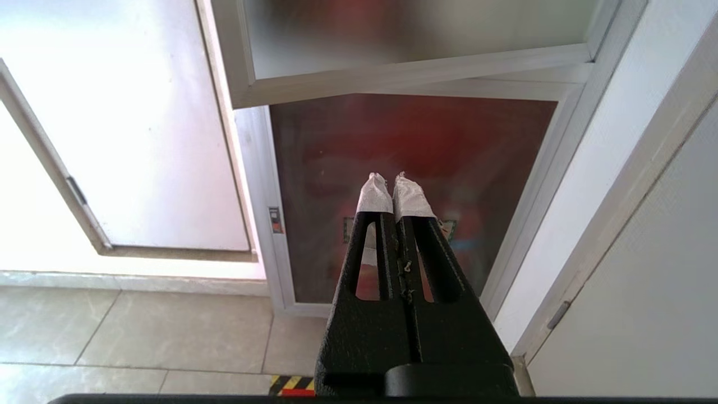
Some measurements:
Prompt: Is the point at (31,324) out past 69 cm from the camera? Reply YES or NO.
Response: YES

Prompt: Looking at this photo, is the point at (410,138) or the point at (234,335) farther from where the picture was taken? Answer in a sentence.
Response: Comparing the point at (410,138) with the point at (234,335), the object at greater depth is the point at (234,335).

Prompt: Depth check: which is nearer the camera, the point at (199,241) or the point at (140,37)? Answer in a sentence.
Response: Of the two, the point at (199,241) and the point at (140,37), the one nearest the camera is the point at (140,37).

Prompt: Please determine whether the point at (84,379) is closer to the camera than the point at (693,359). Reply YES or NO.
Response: NO

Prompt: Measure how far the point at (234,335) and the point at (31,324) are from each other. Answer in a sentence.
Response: The real-world distance between the point at (234,335) and the point at (31,324) is approximately 69.8 cm.

